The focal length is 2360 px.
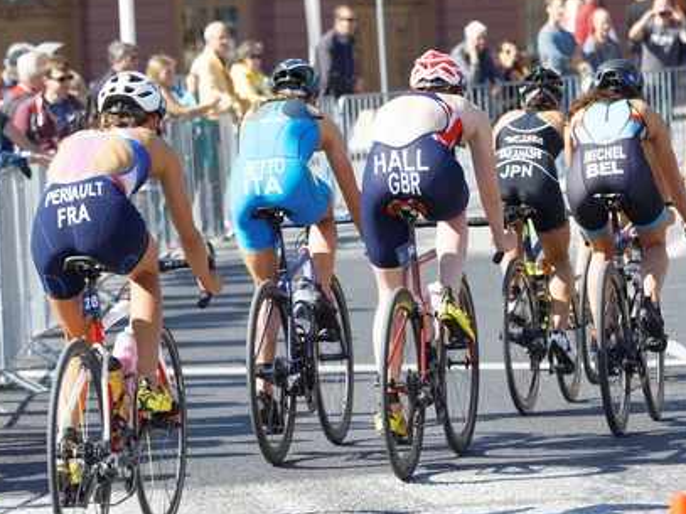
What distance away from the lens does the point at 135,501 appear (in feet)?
31.6

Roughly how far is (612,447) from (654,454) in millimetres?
280

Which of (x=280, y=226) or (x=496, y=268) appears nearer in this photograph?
(x=280, y=226)

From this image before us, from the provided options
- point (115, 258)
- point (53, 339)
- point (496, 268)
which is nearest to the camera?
point (115, 258)

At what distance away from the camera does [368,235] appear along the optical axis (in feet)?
33.3

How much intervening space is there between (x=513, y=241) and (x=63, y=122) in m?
6.71

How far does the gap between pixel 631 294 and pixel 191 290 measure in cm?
738

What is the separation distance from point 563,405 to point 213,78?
35.1 feet

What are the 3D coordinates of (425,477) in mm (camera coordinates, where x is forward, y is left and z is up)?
(9850, -345, -924)

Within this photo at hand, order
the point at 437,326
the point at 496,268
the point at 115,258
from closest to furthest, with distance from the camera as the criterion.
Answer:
the point at 115,258 < the point at 437,326 < the point at 496,268

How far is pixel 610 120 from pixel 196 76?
11.5 m

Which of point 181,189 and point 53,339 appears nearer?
point 181,189

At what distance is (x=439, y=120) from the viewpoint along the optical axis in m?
10.1

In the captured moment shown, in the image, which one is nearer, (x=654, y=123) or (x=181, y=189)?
(x=181, y=189)

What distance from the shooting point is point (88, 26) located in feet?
127

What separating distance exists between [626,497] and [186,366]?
205 inches

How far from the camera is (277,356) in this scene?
33.8 feet

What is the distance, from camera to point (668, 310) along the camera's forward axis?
622 inches

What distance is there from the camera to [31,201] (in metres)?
14.4

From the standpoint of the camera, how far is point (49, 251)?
852 centimetres

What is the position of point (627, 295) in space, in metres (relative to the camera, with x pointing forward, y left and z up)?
(11.24, -1.36, -0.19)

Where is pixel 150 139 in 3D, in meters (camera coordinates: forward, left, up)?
(8.77, 0.71, 0.44)

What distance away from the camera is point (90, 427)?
8.34 metres
